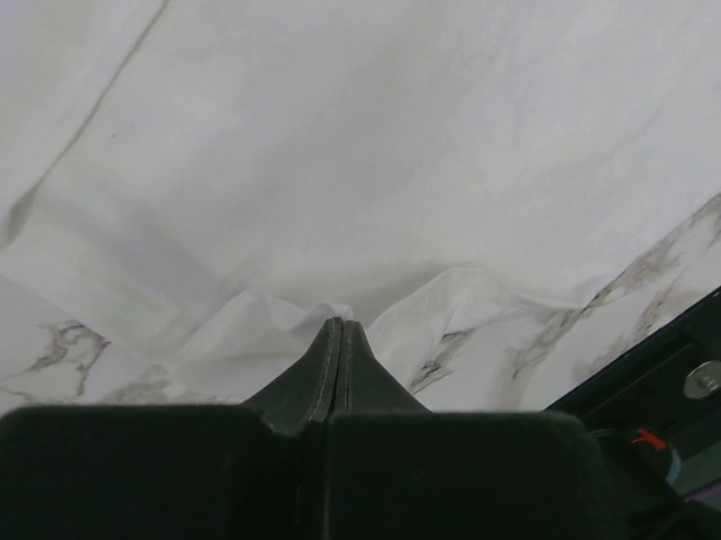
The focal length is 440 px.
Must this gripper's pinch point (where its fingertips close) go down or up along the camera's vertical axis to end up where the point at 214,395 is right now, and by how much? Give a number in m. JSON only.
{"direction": "down", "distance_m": 0.044}

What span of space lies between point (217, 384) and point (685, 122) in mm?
260

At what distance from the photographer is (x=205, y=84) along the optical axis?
0.166 meters

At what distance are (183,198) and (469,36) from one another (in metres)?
0.133

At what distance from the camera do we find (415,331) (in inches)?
8.88

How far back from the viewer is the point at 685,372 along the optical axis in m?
0.276

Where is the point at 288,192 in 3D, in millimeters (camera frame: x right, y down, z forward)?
(-32, -35, 189)

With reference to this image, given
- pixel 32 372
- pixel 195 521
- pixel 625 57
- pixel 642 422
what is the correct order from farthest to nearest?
pixel 642 422, pixel 32 372, pixel 625 57, pixel 195 521

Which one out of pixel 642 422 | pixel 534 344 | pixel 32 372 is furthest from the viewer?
pixel 642 422

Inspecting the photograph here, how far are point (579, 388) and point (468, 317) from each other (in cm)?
10.3

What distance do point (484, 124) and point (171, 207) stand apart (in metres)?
0.138

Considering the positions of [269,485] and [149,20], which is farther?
[149,20]

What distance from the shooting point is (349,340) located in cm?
12.1

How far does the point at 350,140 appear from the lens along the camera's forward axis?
0.183 metres

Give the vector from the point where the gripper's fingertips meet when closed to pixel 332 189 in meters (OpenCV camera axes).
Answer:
(-0.007, -0.056, 0.042)

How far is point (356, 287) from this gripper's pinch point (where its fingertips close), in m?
0.068

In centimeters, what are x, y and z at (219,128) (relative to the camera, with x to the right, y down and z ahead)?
(-5.7, -5.8, 17.4)

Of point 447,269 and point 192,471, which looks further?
point 447,269

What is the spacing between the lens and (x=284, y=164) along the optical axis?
7.22 inches

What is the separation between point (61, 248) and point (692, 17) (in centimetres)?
28.2

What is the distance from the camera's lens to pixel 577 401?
0.279m

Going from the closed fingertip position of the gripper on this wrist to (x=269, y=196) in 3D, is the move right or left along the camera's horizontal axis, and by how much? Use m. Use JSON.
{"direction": "left", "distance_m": 0.034}

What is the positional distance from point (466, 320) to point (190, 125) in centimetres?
15.9

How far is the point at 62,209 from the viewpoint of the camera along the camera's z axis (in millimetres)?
178

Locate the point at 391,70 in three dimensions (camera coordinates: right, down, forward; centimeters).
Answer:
(1.1, -8.1, 17.4)

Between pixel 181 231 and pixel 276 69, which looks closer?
pixel 276 69

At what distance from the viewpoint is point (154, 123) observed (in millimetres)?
169
